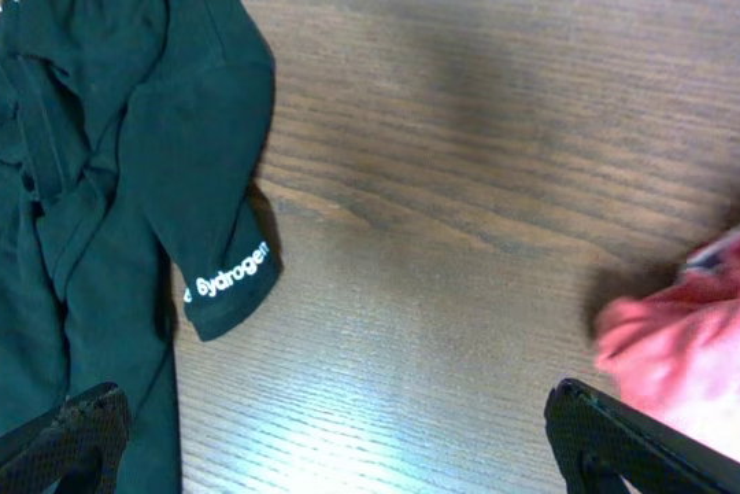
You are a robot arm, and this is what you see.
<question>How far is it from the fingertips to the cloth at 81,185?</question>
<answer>Approx. 24.8 cm.</answer>
